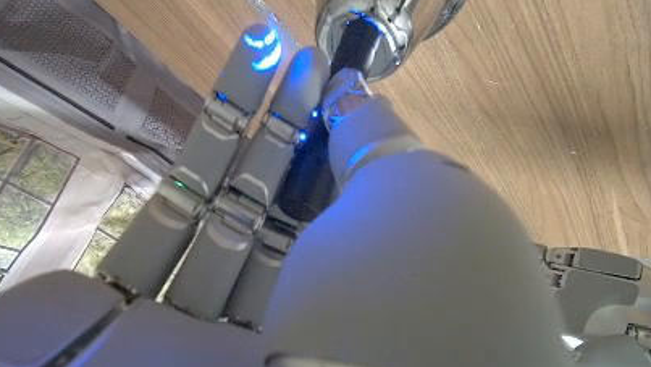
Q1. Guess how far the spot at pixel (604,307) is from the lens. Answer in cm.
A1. approximately 35.7 centimetres

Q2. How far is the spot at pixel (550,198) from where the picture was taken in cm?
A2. approximately 52.1 centimetres

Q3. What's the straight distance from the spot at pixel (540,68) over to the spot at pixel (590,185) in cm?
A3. approximately 18.2 centimetres

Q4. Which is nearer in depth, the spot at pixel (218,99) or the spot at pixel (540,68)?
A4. the spot at pixel (218,99)

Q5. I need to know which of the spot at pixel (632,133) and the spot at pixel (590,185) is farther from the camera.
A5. the spot at pixel (590,185)

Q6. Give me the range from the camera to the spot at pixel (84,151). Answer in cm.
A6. approximately 45.7 centimetres

